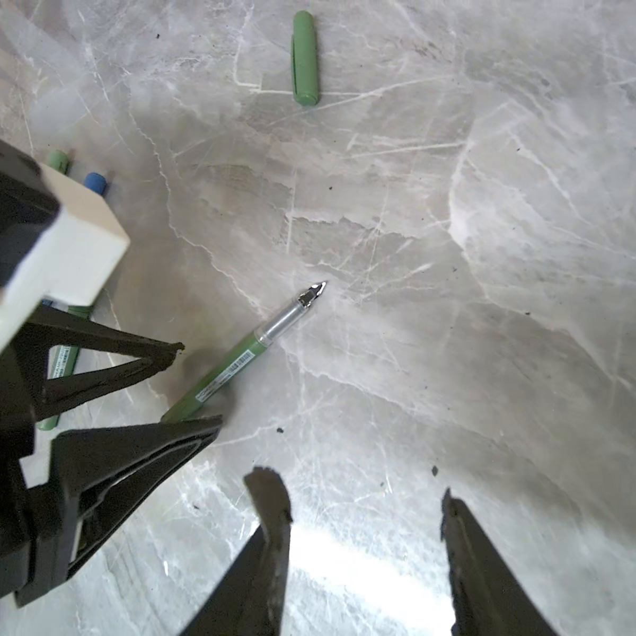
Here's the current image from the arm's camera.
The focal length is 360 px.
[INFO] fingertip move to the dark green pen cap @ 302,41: 3 cm to the left, then 13 cm up, then 21 cm forward
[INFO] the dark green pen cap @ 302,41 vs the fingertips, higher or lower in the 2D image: higher
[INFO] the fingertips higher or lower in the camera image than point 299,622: higher
